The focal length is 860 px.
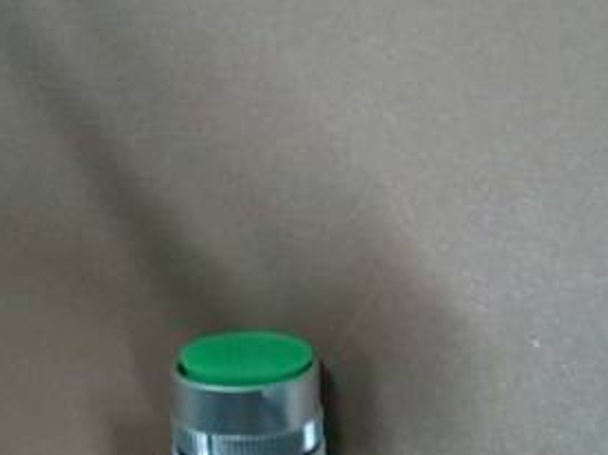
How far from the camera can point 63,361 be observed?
165 mm

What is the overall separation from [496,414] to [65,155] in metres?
0.096

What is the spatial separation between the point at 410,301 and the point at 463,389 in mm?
21

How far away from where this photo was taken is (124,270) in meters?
0.162

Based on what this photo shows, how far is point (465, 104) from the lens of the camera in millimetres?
158

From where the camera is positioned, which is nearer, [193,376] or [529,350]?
[193,376]

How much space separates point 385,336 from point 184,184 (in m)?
0.048

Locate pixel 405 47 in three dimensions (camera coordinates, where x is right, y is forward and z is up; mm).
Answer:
(18, 156, 32)

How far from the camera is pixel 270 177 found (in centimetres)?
16.0

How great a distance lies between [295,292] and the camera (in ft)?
0.537

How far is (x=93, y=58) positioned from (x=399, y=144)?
0.190 ft

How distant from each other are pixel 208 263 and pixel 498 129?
5.9cm

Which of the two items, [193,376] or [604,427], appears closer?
[193,376]

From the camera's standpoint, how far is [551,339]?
0.545ft

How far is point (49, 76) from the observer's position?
0.155 meters

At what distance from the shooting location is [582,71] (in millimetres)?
158

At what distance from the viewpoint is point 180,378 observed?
14.4 cm

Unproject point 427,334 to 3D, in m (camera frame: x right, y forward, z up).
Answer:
(0.023, 0.166, -0.021)

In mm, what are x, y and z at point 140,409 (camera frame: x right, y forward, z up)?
(-33, 167, -36)
